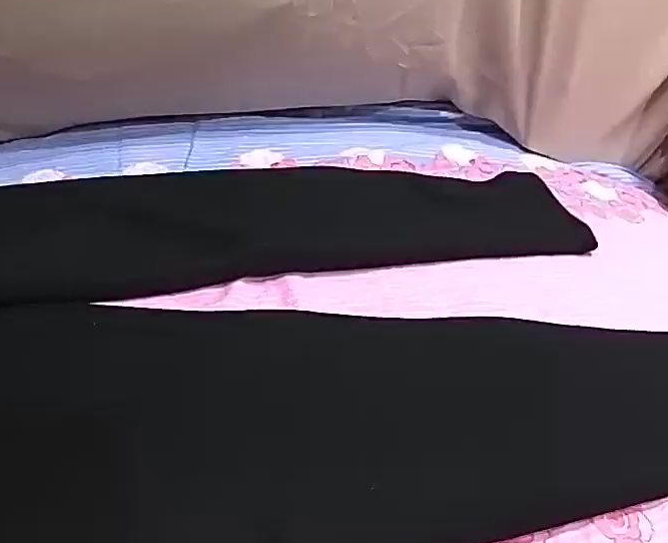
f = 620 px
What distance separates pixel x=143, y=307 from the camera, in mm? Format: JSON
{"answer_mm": 340}
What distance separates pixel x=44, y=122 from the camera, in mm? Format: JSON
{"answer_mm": 539}
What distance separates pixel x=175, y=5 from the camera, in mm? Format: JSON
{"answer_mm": 463}
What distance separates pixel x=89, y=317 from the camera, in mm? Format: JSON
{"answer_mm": 310}
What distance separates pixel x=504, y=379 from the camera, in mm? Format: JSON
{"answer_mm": 307}
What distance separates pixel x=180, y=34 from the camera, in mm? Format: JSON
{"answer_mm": 485}
